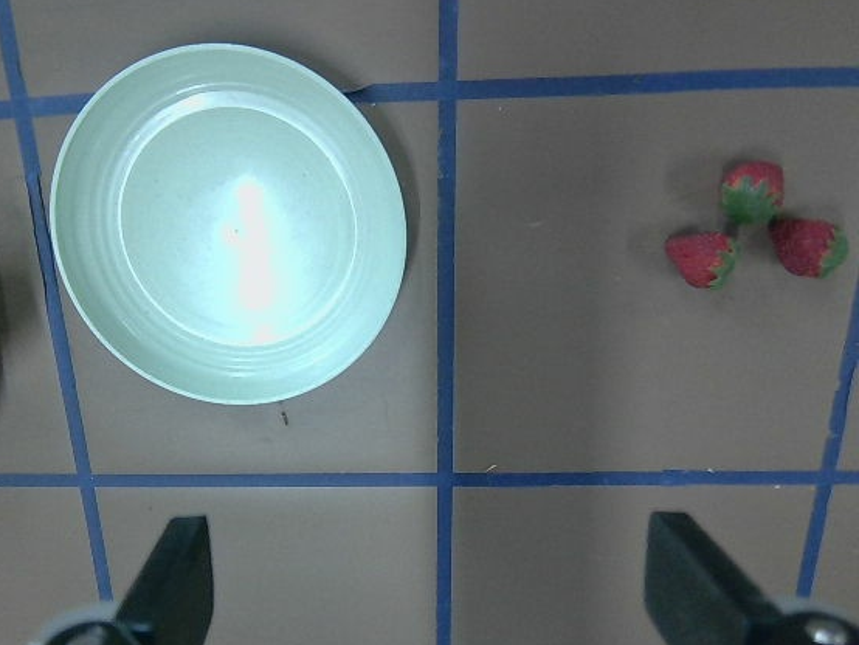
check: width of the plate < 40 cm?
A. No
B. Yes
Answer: B
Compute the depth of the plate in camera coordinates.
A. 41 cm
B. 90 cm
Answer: A
